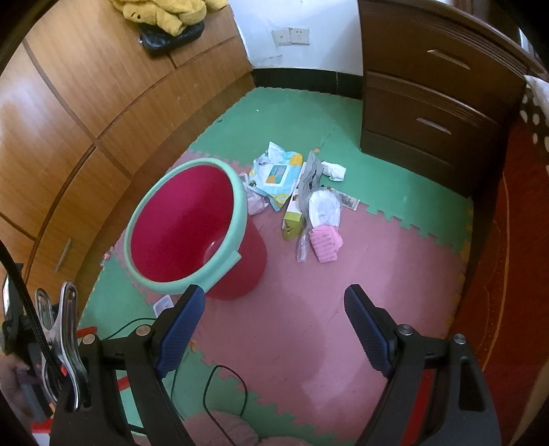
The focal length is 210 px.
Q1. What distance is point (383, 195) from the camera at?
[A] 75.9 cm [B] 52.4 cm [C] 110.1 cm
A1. [B] 52.4 cm

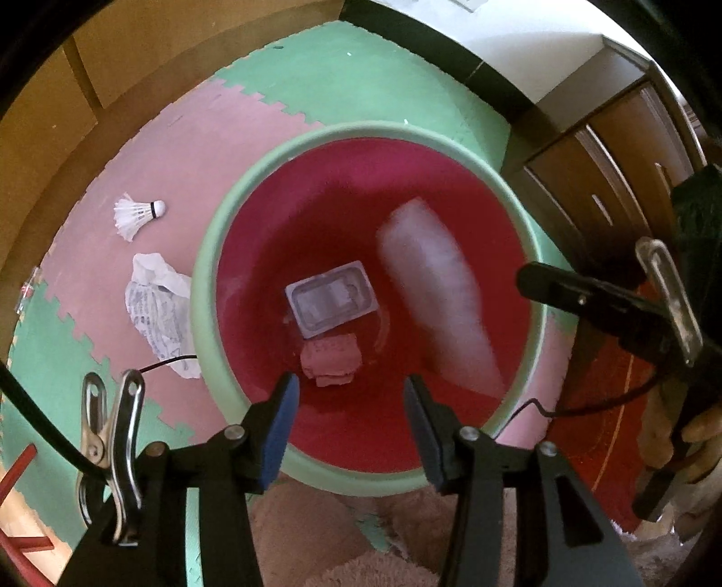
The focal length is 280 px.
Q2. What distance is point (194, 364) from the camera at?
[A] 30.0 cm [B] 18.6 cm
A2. [A] 30.0 cm

